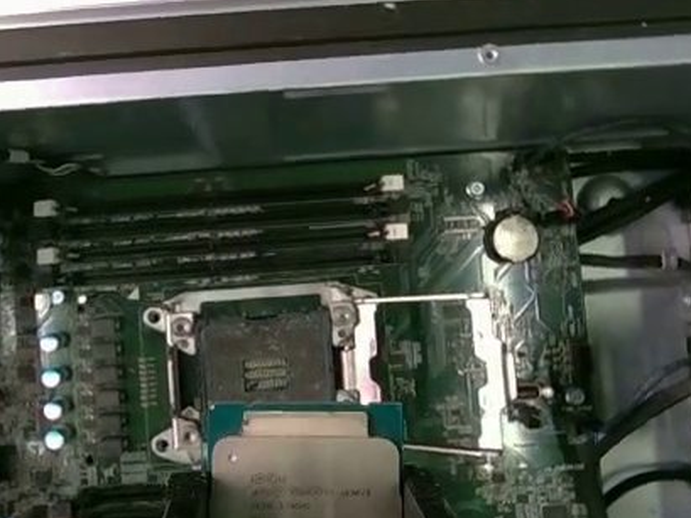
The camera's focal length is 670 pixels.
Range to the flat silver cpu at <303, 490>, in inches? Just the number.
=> 6.0
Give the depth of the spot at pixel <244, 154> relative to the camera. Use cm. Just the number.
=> 27.2
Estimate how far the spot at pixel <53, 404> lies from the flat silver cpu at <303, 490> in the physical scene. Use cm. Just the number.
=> 16.7
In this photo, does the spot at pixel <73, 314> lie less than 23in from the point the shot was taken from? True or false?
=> true
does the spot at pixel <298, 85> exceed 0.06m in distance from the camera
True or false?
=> true
